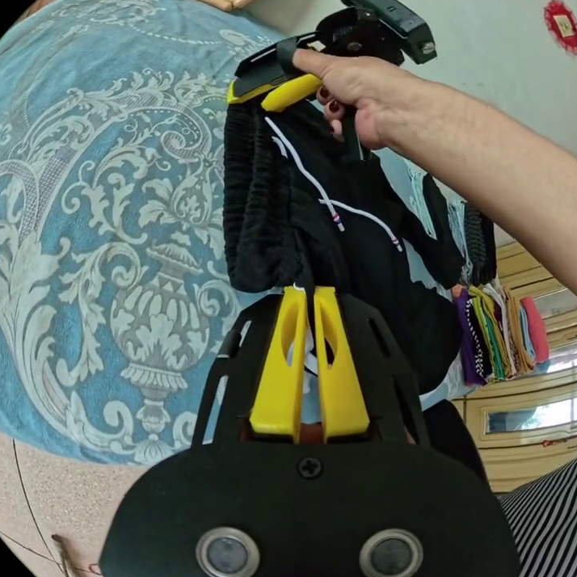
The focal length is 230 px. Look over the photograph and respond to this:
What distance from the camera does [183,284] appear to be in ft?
0.61

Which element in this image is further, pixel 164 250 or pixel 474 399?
pixel 474 399

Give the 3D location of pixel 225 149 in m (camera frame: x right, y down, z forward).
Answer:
(-0.080, -0.170, 0.245)

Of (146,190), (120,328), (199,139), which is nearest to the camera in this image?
(120,328)

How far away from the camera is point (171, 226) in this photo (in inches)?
7.54

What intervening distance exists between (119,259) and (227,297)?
10.2 cm

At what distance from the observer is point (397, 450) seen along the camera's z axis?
0.05 metres

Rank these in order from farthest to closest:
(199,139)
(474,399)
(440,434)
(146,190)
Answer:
(474,399)
(440,434)
(199,139)
(146,190)

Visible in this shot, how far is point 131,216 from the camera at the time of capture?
6.56 inches

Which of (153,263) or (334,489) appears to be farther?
(153,263)

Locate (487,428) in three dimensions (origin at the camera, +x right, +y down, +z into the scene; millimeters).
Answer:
(1593, 1140, 1157)

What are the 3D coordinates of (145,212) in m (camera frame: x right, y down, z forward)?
(-0.129, -0.067, 0.176)

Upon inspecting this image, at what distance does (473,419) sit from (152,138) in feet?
7.67

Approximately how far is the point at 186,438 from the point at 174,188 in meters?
0.22

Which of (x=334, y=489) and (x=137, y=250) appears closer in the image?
(x=334, y=489)

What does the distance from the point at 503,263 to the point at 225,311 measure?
7.206 feet

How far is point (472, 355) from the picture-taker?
76.3cm

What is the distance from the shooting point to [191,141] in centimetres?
22.5

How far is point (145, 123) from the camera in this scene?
0.615 feet

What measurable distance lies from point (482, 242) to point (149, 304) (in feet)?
4.59

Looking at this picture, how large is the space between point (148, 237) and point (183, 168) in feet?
0.30

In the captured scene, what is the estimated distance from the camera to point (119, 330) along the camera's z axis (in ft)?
0.46

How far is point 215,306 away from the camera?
199 mm
